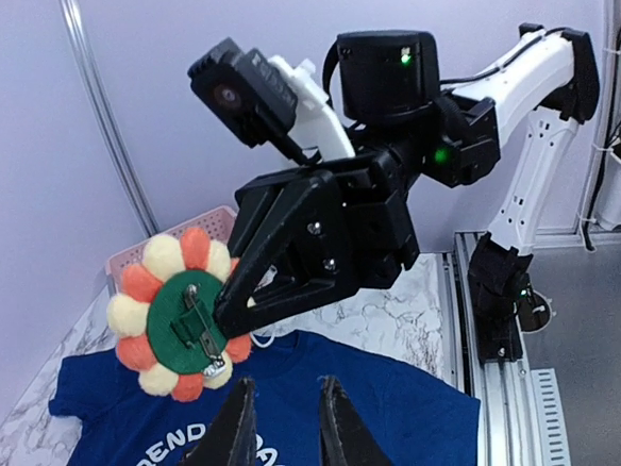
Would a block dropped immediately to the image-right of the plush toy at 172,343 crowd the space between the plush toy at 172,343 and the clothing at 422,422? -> yes
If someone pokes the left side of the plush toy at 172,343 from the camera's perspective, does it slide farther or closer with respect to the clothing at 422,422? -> closer
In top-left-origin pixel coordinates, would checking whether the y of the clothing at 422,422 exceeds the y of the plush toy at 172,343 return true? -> yes
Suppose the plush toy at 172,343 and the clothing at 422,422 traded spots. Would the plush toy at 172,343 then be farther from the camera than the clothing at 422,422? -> yes
